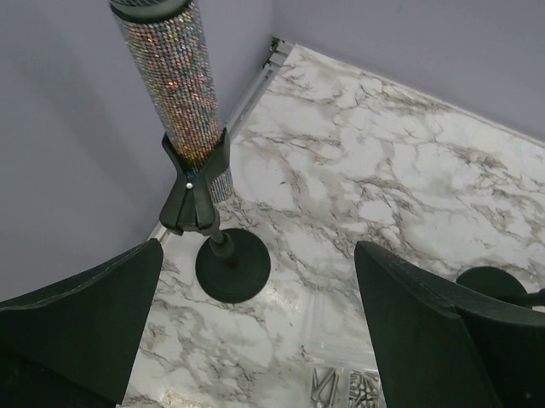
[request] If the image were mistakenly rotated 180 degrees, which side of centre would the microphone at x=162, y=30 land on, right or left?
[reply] Right
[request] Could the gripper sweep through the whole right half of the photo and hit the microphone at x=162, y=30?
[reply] No
